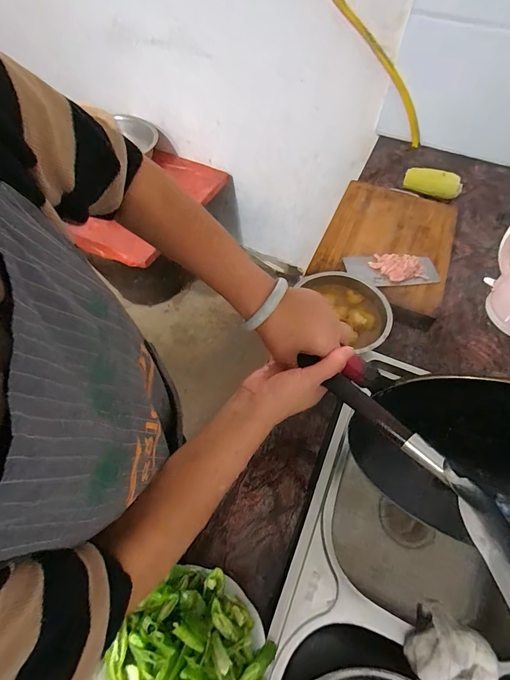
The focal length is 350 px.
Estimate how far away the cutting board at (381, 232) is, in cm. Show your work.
Endpoints: (331, 218), (448, 272)
Physical size ≈ 30.3 cm
Size in the image = sqrt((448 - 331)^2 + (272 - 218)^2) = 129 px
Distance = focal length * physical size / size in the image = 350 * 30.3 / 129 = 82.2 cm
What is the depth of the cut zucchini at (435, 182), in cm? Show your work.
Endpoints: (403, 177), (462, 189)
Physical size ≈ 16.0 cm
Size in the image = sqrt((462 - 403)^2 + (189 - 177)^2) = 60 px
Distance = focal length * physical size / size in the image = 350 * 16.0 / 60 = 93.3 cm
